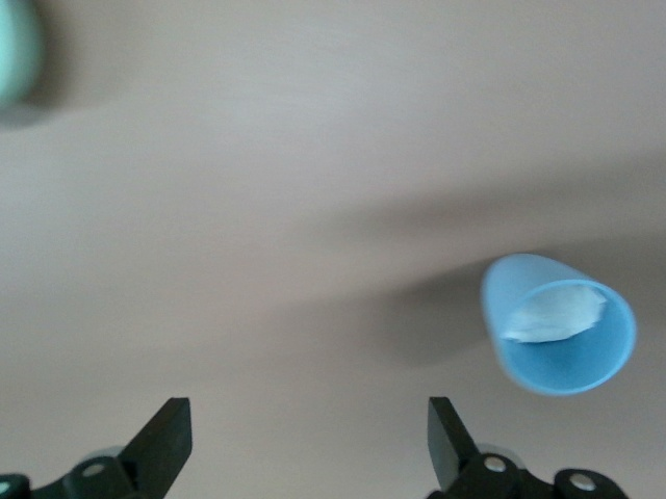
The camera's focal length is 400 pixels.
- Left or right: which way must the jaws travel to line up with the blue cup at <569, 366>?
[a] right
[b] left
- [a] right
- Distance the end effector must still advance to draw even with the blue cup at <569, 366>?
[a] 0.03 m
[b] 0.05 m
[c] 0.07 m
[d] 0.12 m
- [d] 0.12 m
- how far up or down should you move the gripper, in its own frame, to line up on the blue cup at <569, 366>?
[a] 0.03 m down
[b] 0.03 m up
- [a] 0.03 m down
